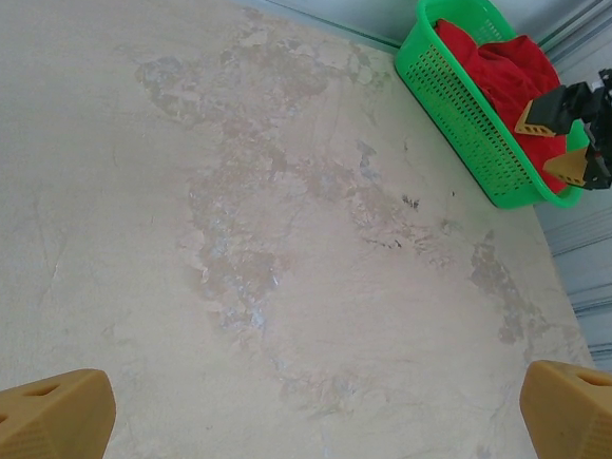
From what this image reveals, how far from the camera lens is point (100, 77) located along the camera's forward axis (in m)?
0.39

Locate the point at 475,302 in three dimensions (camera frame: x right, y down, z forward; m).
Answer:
(0.227, 0.098, 0.547)

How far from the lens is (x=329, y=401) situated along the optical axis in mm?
383

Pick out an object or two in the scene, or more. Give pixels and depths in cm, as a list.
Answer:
- basket [461,119]: 60.9 cm
- shirt [503,67]: 64.6 cm

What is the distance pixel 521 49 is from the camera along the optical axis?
679 mm

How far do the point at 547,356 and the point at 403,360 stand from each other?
0.28m

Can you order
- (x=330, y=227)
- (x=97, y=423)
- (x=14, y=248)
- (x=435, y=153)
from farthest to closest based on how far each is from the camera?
(x=435, y=153) > (x=330, y=227) > (x=14, y=248) > (x=97, y=423)

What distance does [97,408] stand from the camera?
0.09 metres

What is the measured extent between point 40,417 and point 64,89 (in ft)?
1.22

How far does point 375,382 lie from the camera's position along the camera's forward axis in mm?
417

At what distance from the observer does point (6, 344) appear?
27.6 cm

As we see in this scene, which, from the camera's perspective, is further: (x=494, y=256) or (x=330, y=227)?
(x=494, y=256)

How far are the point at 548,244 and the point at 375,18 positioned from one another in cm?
52.6

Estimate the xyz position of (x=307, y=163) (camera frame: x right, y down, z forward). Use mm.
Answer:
(2, -77, 482)

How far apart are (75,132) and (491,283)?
0.54 meters

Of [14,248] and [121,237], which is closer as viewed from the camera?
[14,248]

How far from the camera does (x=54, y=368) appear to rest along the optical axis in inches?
11.20

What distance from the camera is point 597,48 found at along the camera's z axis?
70.7cm
